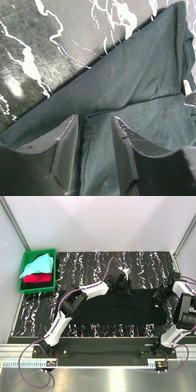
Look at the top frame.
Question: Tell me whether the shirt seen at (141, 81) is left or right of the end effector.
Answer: Right

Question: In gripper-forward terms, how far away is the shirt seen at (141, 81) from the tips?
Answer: Approximately 62 mm

